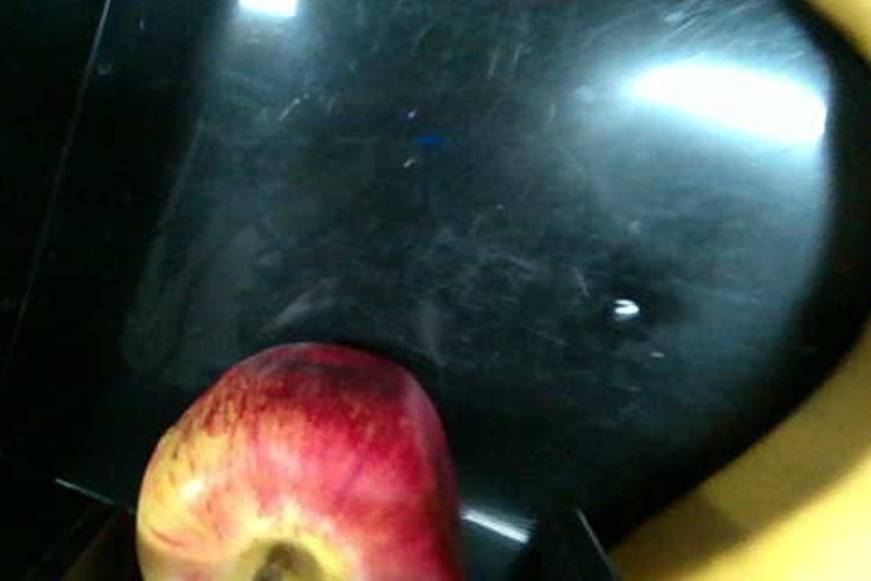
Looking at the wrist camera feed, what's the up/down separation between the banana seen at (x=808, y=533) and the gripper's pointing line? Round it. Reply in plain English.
In the gripper's frame, the banana seen at (x=808, y=533) sits relative to its pointing line, up or down, at 1 centimeter up.
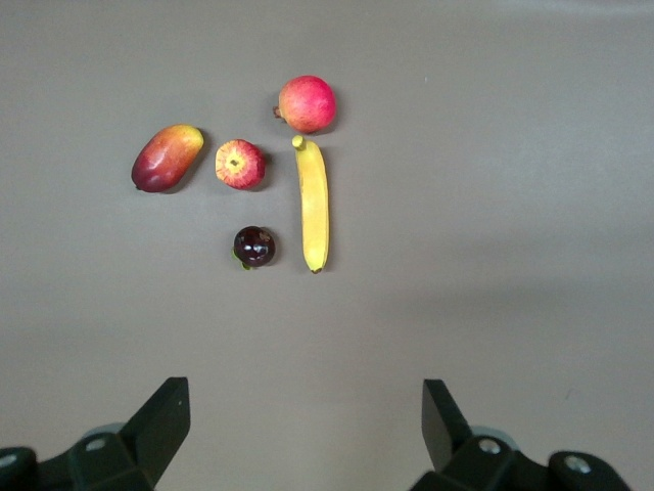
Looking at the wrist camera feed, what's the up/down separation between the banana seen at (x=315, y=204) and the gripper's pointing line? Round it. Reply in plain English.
In the gripper's frame, the banana seen at (x=315, y=204) sits relative to its pointing line, up or down, at 9 centimeters up.
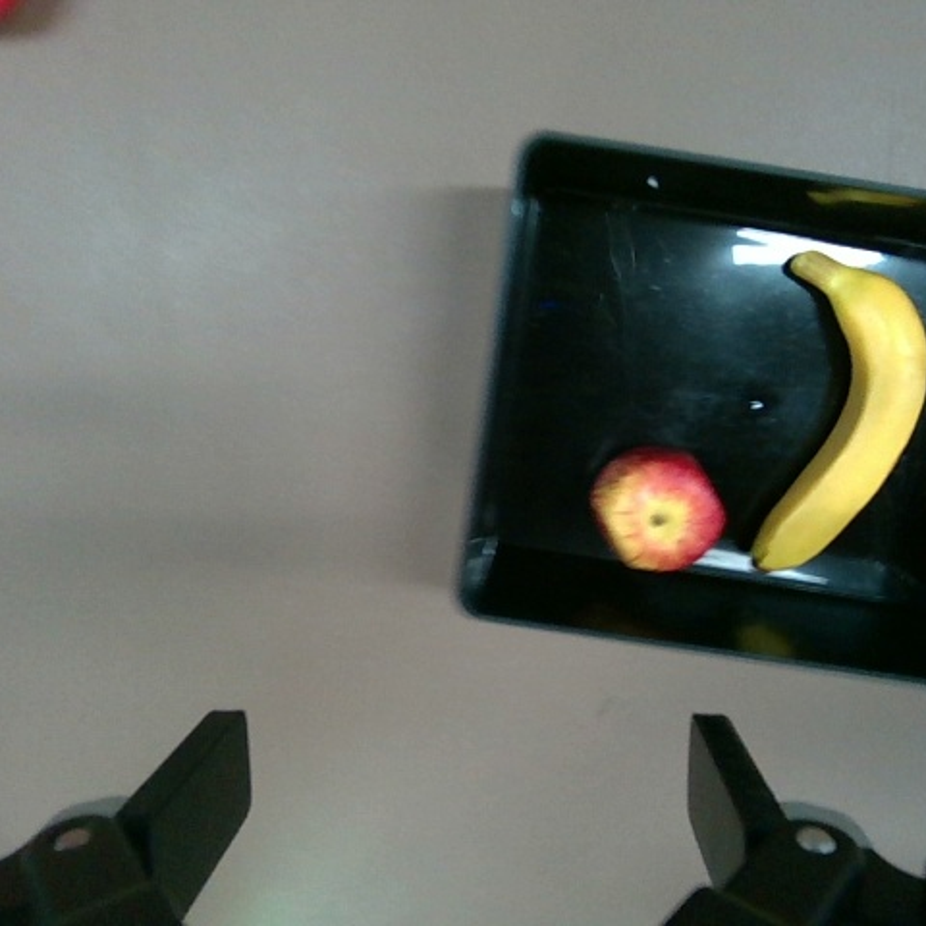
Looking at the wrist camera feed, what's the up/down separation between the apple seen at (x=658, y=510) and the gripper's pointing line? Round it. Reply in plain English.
In the gripper's frame, the apple seen at (x=658, y=510) sits relative to its pointing line, up or down, at 2 centimeters up.
